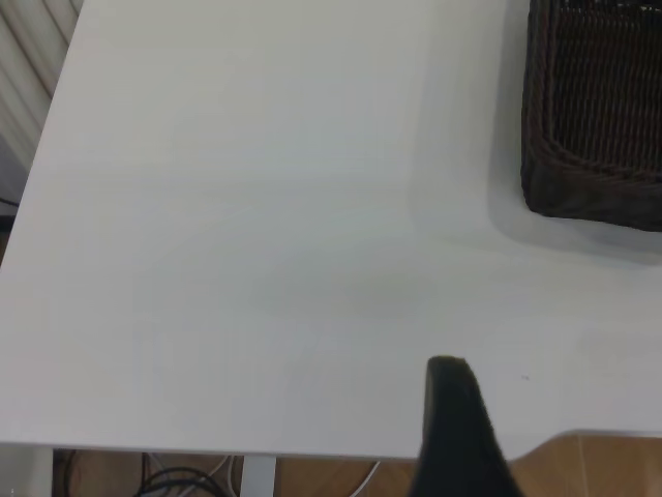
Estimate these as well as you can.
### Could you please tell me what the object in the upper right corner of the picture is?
A dark woven basket

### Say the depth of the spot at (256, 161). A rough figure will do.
Maybe 56 cm.

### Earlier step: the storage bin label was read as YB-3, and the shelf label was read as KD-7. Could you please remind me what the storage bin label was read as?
YB-3

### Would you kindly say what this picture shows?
The picture shows a view down onto a nearly empty white table with part of a dark woven container and a dark gripper finger in the frame.

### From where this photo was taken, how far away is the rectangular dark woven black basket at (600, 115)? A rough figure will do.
Looks like 56 cm.

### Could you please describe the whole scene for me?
A mostly bare white tabletop fills the view, with a dark woven basket partly visible at one side. A dark gripper finger reaches in from the bottom edge. Beyond the table's near edge, some cables lie over a brown surface below.

